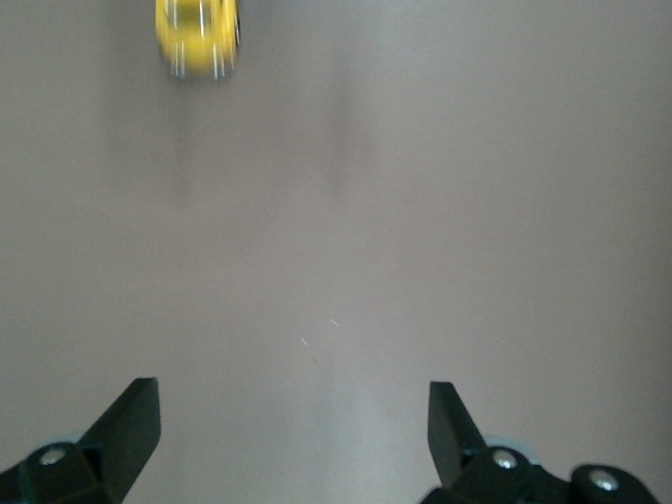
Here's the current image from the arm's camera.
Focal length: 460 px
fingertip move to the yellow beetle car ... left: 2.3 inches, up: 6.5 inches, forward: 3.8 inches
